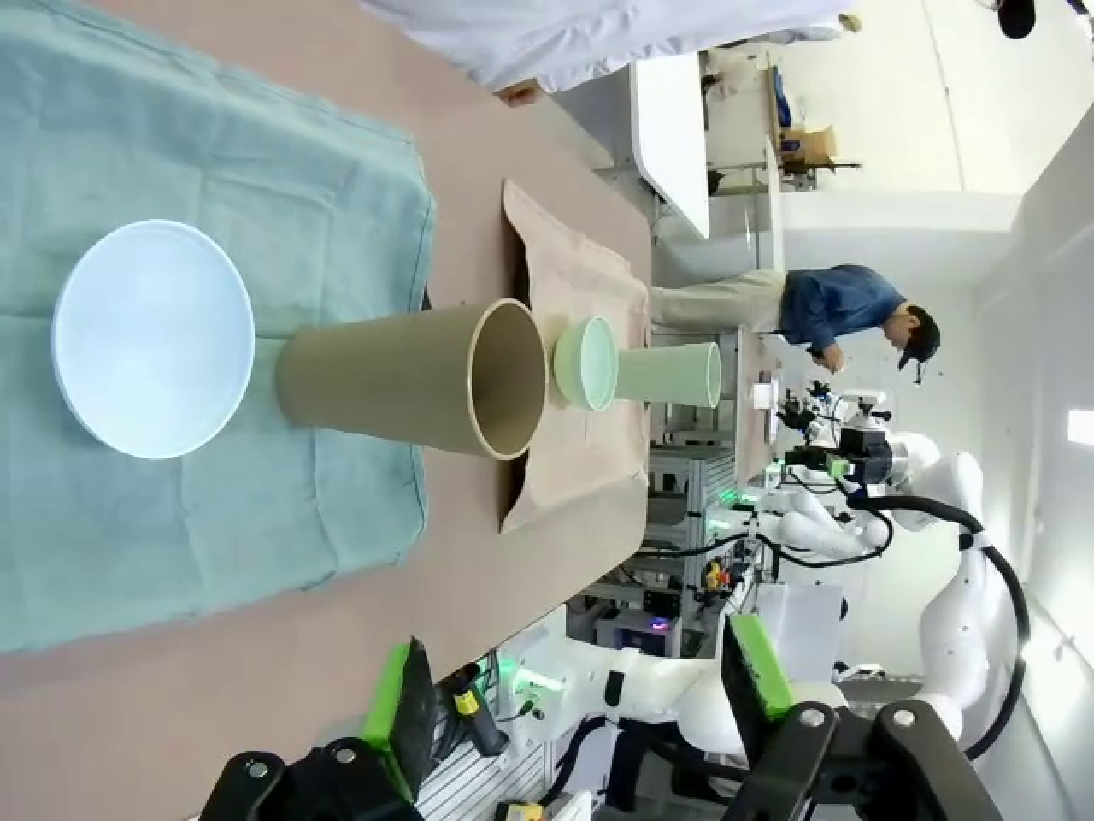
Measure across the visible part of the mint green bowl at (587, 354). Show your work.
Physical size ≈ 10.8 cm
Edge pixels: (585, 320), (585, 407)
Size in pixels = 407 − 320 = 87 px
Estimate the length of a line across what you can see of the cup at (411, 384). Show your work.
Physical size ≈ 7.2 cm
Edge pixels: (411, 315), (411, 442)
Size in pixels = 442 − 315 = 127 px
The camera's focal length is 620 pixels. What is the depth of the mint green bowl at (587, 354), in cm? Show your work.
Distance from the camera = focal length × physical size / size in pixels = 620 × 10.8 / 87 = 77.0 cm
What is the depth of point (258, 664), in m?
0.41
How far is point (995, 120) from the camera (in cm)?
297.9
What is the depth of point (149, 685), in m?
0.32
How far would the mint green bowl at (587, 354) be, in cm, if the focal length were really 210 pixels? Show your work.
Distance from the camera = focal length × physical size / size in pixels = 210 × 10.8 / 87 = 26.1 cm
